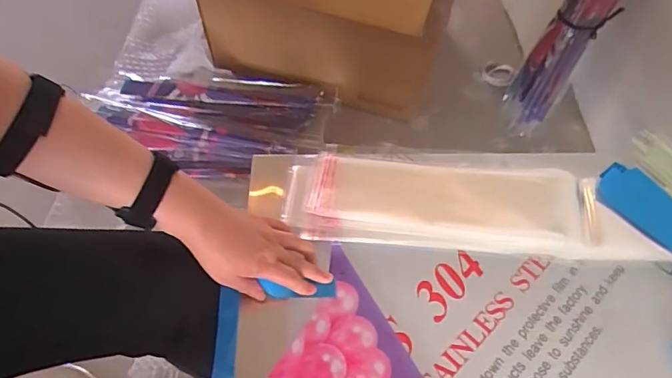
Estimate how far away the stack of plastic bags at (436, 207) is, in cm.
59.7
